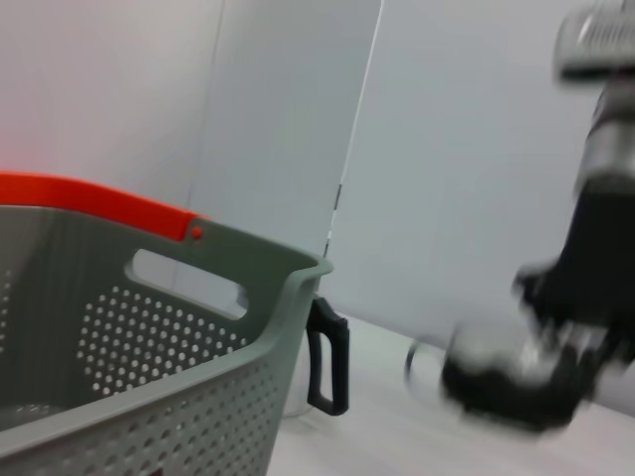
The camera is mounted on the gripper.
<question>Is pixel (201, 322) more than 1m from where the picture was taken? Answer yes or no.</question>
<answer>No.</answer>
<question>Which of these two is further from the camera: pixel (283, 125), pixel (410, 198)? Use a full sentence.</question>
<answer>Given pixel (283, 125) and pixel (410, 198), the farther one from the lens is pixel (410, 198).</answer>
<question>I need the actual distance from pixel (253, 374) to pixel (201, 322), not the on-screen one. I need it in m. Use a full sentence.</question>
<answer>From pixel (253, 374) to pixel (201, 322) it is 0.136m.</answer>
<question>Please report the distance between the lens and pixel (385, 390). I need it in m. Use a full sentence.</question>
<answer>Seen from the camera, pixel (385, 390) lies at a depth of 0.702m.</answer>
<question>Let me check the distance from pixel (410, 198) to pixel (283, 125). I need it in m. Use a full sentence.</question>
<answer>The segment joining pixel (410, 198) and pixel (283, 125) has a length of 0.260m.</answer>
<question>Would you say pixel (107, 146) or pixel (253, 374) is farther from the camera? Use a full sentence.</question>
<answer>Out of pixel (107, 146) and pixel (253, 374), the one further from the camera is pixel (107, 146).</answer>
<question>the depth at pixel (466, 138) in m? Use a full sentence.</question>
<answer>In camera coordinates, pixel (466, 138) has a depth of 0.889m.</answer>
